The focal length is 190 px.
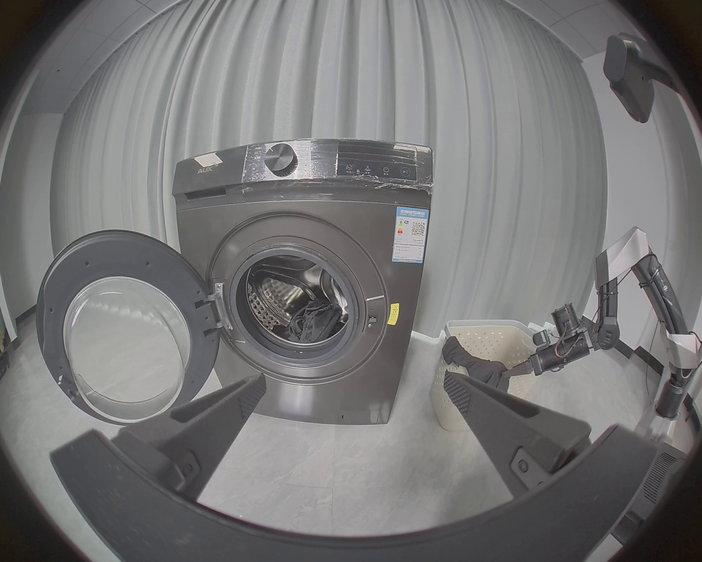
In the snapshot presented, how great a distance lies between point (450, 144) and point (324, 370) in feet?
3.742

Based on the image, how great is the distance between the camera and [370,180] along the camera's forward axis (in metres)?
0.324

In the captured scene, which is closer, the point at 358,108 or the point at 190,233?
the point at 190,233

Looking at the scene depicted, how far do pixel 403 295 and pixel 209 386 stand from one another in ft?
2.941

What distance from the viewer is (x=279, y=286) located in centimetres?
75.2

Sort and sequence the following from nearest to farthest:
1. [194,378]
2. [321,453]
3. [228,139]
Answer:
1. [194,378]
2. [321,453]
3. [228,139]

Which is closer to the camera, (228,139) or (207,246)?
(207,246)

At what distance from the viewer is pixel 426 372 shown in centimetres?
84.9

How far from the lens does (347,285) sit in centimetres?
41.1

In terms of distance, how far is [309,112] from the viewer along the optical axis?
0.726 m

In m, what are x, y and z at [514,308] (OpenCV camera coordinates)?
(1.129, 0.199, 1.048)

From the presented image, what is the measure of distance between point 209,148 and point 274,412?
1.258 meters

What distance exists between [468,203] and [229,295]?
45.30 inches

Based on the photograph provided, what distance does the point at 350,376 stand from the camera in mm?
492

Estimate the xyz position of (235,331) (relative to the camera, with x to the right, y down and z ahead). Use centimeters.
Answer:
(-31.7, 14.1, 46.4)

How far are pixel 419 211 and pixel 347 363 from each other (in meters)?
0.408

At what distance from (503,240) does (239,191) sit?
127.7 cm

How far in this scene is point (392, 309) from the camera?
0.422 m

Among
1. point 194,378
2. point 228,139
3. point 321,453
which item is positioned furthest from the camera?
point 228,139

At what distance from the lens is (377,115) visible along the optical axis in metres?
0.689

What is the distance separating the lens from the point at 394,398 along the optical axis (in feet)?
1.736

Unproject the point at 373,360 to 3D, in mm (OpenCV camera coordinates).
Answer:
(59, 211, 473)

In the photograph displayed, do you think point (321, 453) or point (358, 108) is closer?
point (321, 453)
